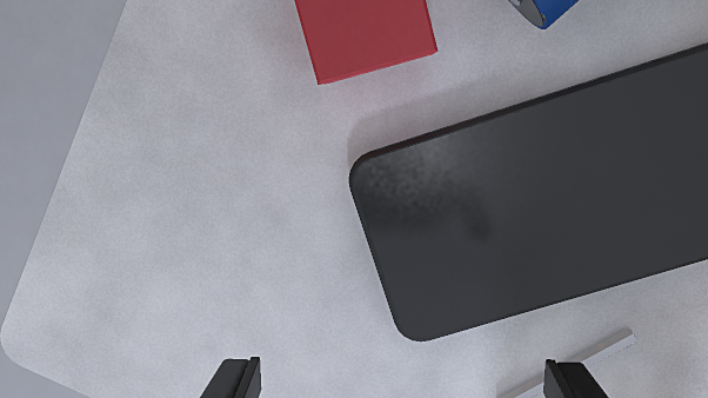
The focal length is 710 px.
EE-frame vertical error the cube at (360, 11) - up 8.2 centimetres
wrist image vertical delta from the tool axis to the phone at (561, 193) - up 2.6 centimetres
distance, fingertips to pixel (523, 7) - 12.0 centimetres
fingertip plane to the phone at (561, 193) - 8.0 centimetres
